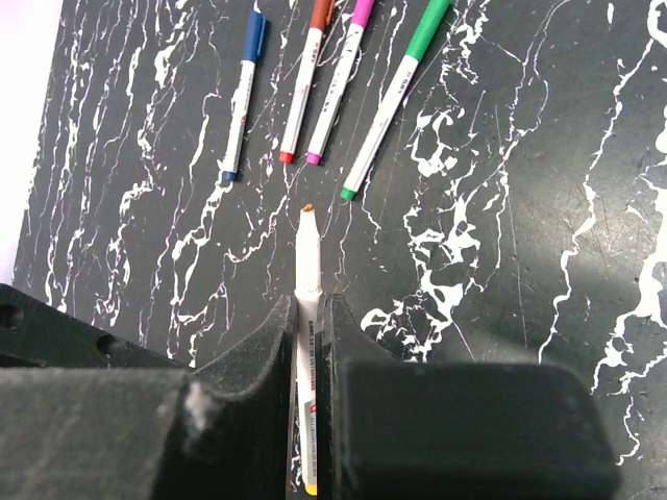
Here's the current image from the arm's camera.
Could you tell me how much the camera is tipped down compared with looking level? About 57 deg.
